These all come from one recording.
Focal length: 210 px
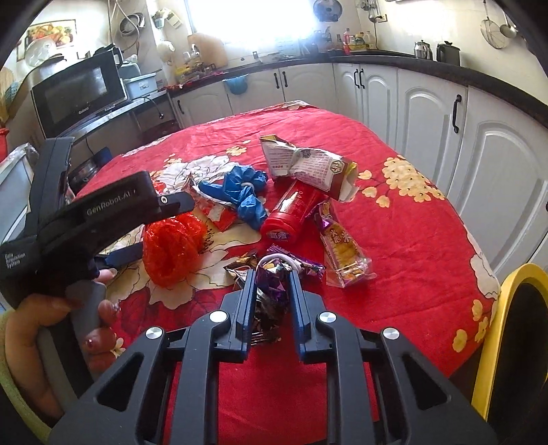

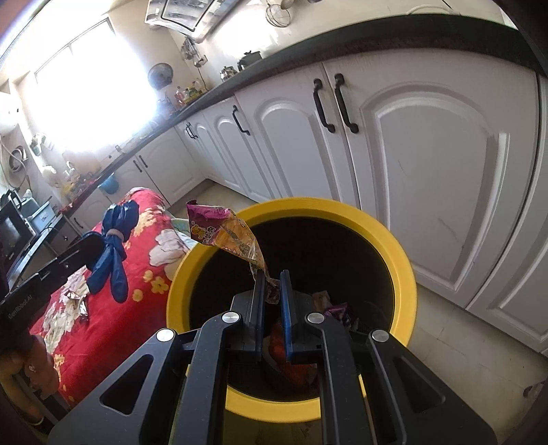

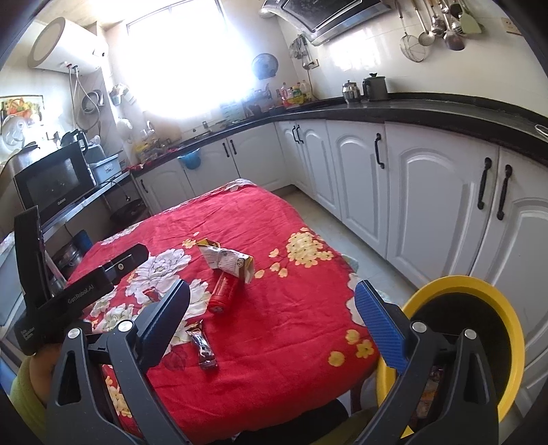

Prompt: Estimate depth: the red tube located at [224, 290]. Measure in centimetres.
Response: It's roughly 28.7 cm from the lens.

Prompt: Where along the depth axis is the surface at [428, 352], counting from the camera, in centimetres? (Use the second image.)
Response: Looks like 39.9 cm.

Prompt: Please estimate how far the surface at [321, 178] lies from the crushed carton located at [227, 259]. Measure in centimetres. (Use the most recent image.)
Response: Straight line: 107.4 cm.

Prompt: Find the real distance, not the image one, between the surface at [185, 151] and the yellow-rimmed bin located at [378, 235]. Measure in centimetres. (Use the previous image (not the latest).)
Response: approx 181.8 cm

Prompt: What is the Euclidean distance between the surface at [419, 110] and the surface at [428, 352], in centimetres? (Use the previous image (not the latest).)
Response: The distance is about 61.8 cm.

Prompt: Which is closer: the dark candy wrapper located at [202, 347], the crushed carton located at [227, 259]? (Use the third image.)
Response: It's the dark candy wrapper.

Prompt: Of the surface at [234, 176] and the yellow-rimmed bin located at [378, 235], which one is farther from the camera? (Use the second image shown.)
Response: Farther: the surface at [234, 176]

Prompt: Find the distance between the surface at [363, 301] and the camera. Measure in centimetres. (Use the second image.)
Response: It's 29.0 cm away.

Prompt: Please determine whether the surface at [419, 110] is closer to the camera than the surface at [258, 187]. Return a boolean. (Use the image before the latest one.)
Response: true

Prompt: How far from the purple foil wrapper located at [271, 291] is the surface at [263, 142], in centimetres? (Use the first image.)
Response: Approximately 17.6 cm.

